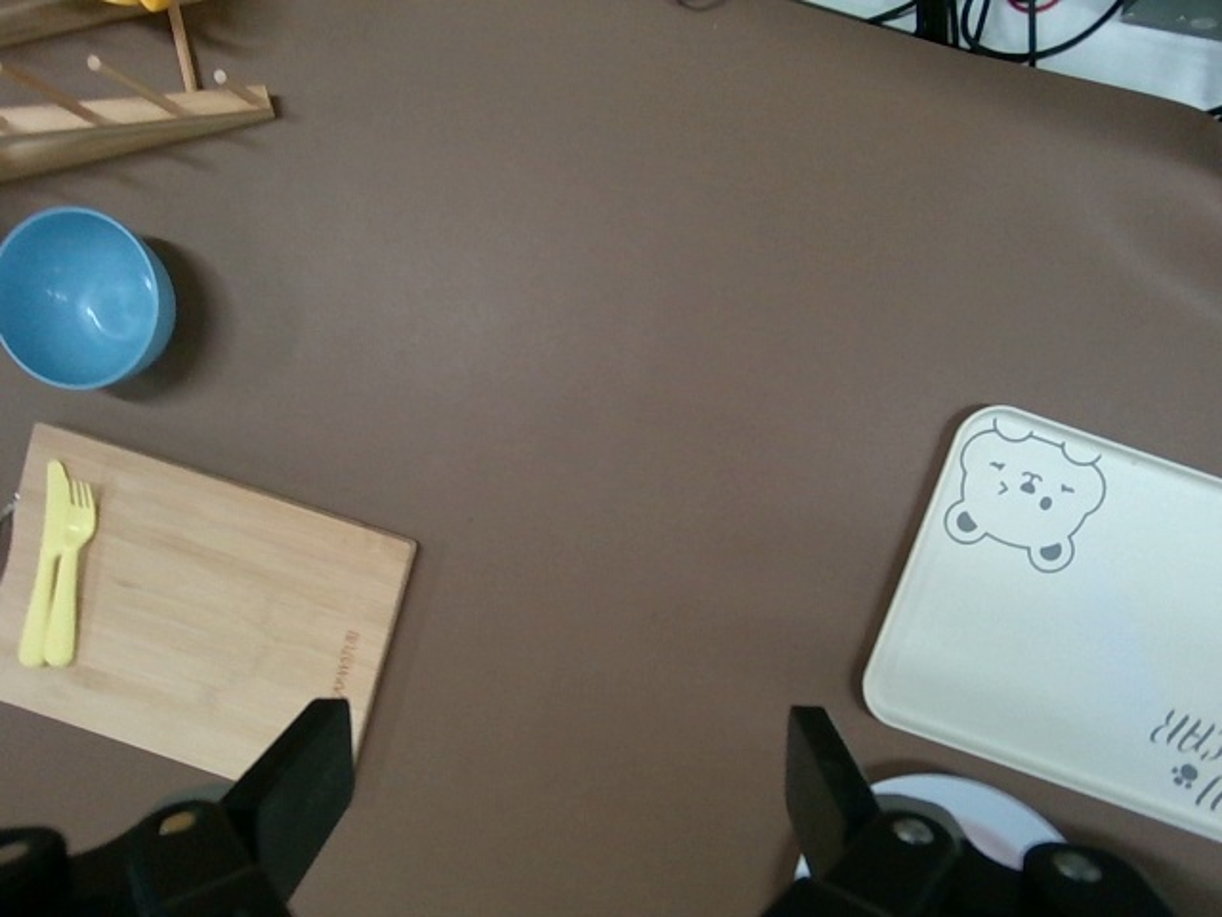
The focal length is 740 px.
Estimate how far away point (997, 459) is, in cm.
57.2
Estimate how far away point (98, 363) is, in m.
0.584
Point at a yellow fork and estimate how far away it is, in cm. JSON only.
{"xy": [83, 511], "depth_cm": 60.0}
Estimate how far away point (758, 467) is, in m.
0.585
